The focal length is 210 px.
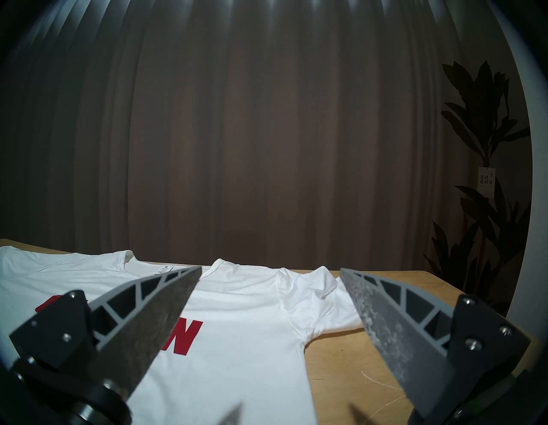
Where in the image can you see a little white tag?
(486,181)

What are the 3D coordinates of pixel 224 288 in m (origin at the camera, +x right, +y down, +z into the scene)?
(-0.076, 0.127, 0.333)

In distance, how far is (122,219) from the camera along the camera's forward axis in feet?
3.231

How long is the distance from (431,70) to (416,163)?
54.9cm

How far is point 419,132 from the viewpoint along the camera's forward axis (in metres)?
0.972

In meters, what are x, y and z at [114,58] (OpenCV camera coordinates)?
(-0.819, -0.797, 0.880)

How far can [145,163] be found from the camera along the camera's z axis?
0.970 metres

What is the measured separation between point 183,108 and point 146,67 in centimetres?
32.0

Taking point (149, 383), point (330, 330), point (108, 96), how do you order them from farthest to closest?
1. point (108, 96)
2. point (330, 330)
3. point (149, 383)

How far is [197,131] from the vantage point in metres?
0.966

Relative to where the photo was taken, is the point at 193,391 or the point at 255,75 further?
the point at 255,75

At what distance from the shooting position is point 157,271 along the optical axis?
0.375 metres

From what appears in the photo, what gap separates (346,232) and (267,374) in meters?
0.945

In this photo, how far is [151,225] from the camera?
1.007 m

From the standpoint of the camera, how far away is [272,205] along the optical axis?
1.025 metres

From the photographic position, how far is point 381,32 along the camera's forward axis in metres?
0.912

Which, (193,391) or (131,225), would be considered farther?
(131,225)

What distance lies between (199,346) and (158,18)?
1.475 meters
